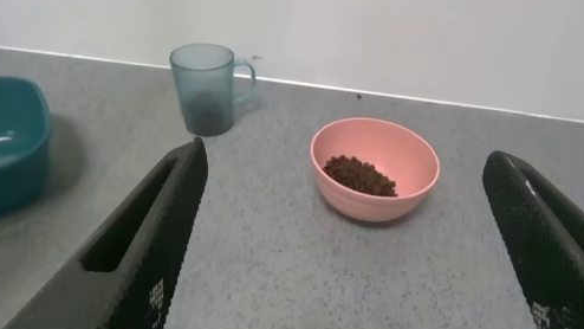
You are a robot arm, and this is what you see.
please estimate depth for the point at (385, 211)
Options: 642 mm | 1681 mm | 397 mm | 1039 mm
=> 397 mm
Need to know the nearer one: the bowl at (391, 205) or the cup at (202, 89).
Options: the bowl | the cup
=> the bowl
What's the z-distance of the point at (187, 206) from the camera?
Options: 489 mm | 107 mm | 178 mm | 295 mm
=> 107 mm
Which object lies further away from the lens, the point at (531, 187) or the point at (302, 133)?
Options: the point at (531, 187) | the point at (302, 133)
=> the point at (302, 133)
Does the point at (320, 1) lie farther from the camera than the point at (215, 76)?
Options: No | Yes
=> Yes
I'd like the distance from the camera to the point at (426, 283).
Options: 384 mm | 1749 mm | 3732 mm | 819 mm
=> 384 mm
